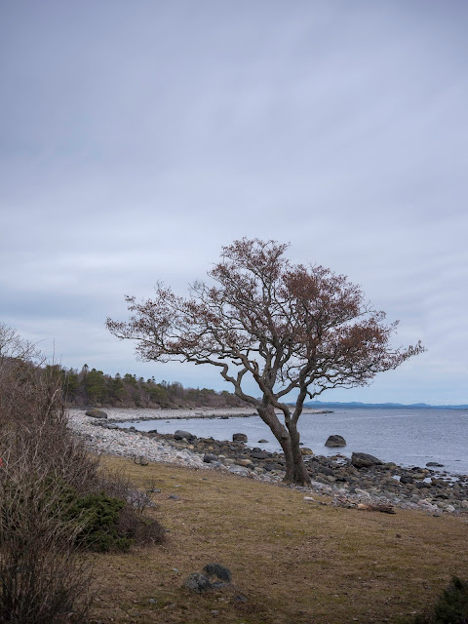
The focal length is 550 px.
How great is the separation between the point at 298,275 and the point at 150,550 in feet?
36.8

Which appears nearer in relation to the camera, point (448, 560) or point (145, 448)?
point (448, 560)

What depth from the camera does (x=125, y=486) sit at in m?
9.27

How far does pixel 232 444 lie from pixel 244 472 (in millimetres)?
22235

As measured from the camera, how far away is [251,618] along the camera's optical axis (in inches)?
222

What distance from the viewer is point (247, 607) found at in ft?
19.4

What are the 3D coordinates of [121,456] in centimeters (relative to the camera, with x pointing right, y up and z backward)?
(-391, -502, -1914)

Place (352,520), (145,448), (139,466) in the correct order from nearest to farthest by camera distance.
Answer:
(352,520) < (139,466) < (145,448)

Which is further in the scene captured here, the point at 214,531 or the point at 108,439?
the point at 108,439

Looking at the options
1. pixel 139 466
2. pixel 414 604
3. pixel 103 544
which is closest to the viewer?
pixel 414 604

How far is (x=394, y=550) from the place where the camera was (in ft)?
28.7

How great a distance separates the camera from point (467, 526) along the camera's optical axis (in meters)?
11.5

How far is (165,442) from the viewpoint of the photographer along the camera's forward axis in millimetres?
34062

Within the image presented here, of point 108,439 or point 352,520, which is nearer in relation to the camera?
point 352,520

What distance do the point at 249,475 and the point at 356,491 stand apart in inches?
188

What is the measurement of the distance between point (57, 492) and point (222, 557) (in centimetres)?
292

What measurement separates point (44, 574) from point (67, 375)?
19.9ft

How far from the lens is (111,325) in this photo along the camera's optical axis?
18.3 m

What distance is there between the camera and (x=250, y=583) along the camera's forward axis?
22.3 feet

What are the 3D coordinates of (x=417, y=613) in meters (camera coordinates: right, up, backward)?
(1.91, -3.13, -5.73)

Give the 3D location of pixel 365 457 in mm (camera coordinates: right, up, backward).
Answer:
(7945, -8831, -33438)

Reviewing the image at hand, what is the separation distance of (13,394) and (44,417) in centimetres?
211

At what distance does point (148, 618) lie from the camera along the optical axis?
17.6 feet
